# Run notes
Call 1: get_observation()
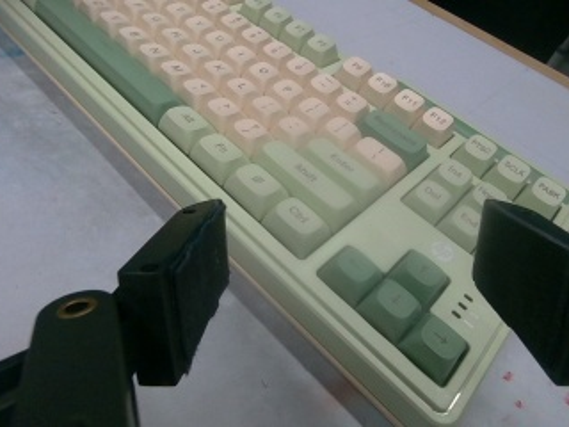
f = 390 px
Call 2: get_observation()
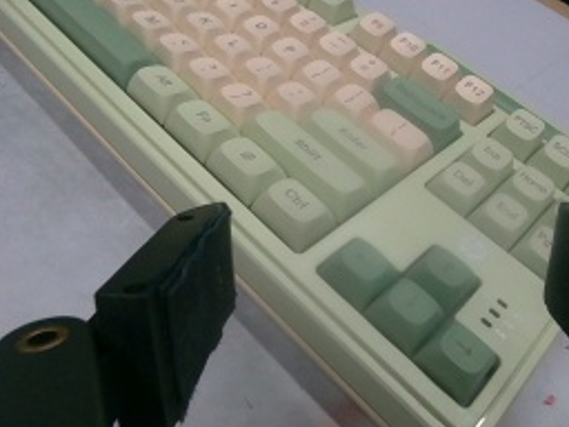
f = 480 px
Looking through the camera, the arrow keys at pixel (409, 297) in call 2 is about 135 millimeters away.
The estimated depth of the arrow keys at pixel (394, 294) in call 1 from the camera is 133 millimeters.
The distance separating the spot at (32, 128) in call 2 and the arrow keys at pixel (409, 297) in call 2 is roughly 155 millimeters.
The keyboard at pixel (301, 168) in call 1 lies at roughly 167 millimeters from the camera.
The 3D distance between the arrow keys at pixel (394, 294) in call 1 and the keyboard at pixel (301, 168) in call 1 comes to 67 millimeters.
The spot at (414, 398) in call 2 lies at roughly 124 millimeters from the camera.
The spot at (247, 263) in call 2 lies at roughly 152 millimeters from the camera.
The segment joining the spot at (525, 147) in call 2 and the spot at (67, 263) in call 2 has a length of 172 millimeters.
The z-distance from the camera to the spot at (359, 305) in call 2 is 139 millimeters.
